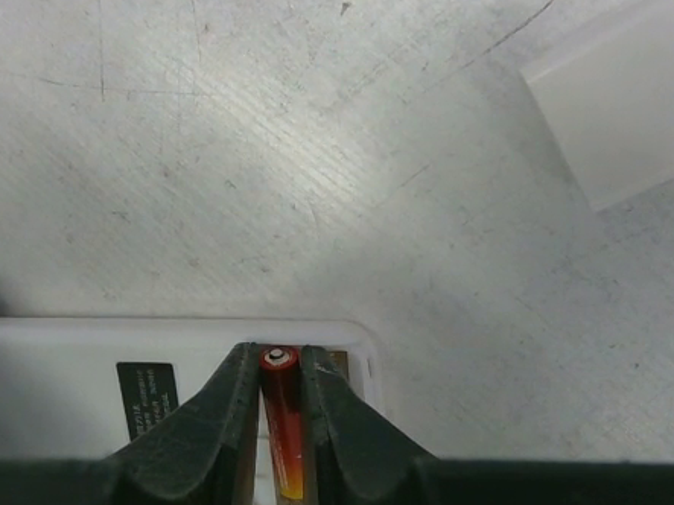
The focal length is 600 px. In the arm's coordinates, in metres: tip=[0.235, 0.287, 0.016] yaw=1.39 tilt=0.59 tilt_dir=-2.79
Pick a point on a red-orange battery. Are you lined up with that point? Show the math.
Red-orange battery: pixel (280, 359)
Spot straight below the gripper: (277, 360)
Gap right in the picture ≈ 0.004 m
Gap up in the picture ≈ 0.005 m
Picture right, in the arm's axes = (cos(yaw), sin(yaw)) = (cos(1.39), sin(1.39)) = (0.180, 0.984)
Picture up, in the arm's axes = (-sin(yaw), cos(yaw)) = (-0.984, 0.180)
Move = gap right × picture right + gap up × picture up = 0.004 × (0.180, 0.984) + 0.005 × (-0.984, 0.180) = (-0.004, 0.005) m
Target = tip + move = (0.235, 0.287) + (-0.004, 0.005) = (0.231, 0.292) m
Length of the move = √((-0.004)² + 0.005²) = 0.006 m
Lined up (within 0.02 m)? 0.006 < 0.02, so yes
